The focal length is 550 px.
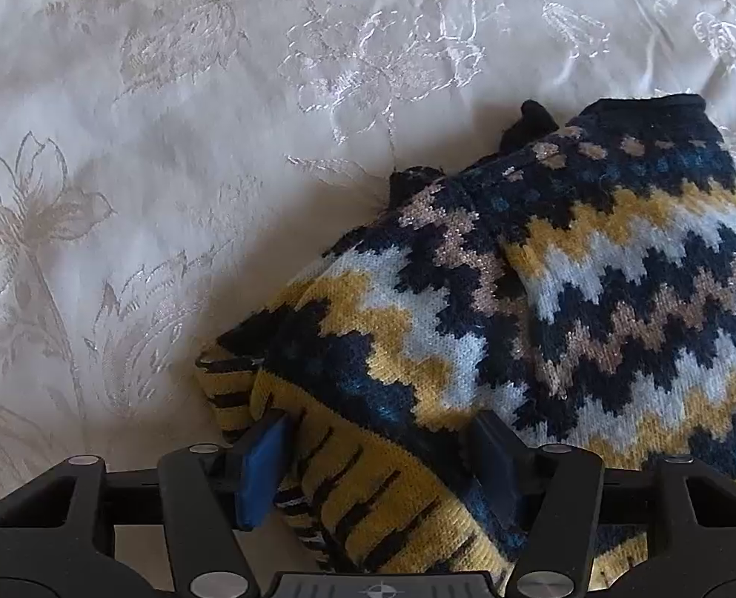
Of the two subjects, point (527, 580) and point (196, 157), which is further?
point (196, 157)

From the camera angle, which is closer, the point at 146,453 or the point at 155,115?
the point at 146,453

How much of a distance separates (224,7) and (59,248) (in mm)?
129

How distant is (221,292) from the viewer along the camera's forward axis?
0.173m

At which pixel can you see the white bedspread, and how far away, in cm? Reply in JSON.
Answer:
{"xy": [90, 61], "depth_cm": 19.3}

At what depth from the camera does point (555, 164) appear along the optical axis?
187 mm

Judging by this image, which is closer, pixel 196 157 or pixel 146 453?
pixel 146 453

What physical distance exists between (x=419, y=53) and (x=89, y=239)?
156mm

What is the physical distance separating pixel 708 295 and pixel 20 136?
0.861 ft

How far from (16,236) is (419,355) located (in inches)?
5.61

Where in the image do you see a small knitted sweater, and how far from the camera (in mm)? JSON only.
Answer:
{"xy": [602, 276], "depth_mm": 170}

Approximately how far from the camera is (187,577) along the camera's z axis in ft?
0.207

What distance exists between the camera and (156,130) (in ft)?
0.614

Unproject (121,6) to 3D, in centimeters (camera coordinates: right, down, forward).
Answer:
(-11.2, -13.2, 20.7)

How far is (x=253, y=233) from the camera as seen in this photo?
181 mm

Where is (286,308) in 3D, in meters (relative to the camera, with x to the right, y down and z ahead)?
(-0.025, 0.003, 0.168)

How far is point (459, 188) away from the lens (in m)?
0.182

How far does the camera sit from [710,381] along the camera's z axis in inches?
6.37

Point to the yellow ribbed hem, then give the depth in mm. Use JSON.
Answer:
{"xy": [387, 506], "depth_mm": 139}

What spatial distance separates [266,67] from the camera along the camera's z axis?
0.206 metres
